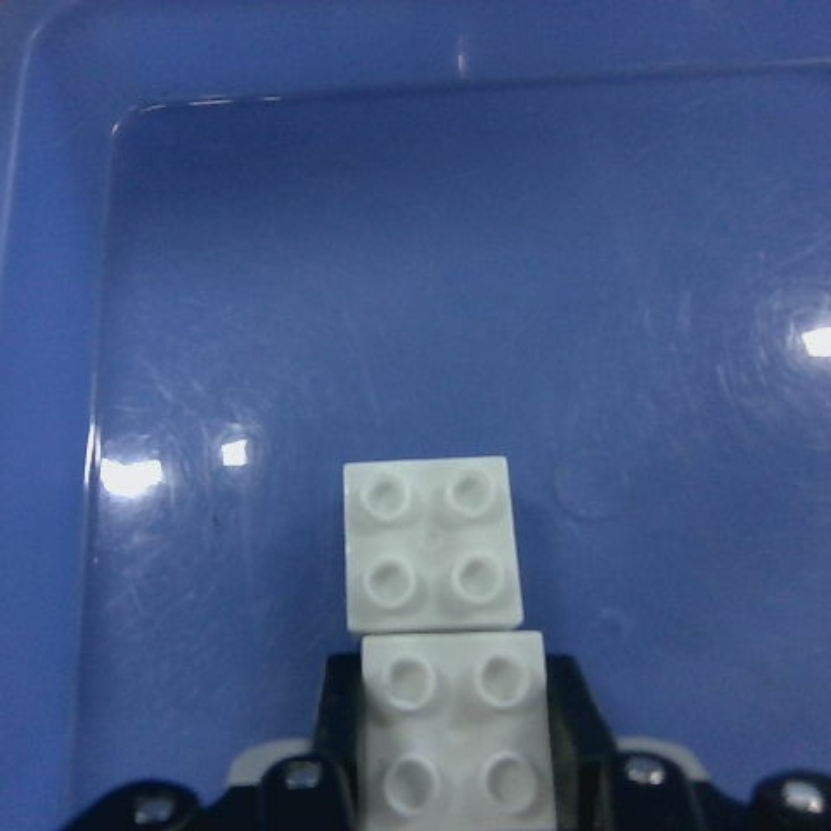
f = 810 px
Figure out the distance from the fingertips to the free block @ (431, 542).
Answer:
Roughly 3.5cm.
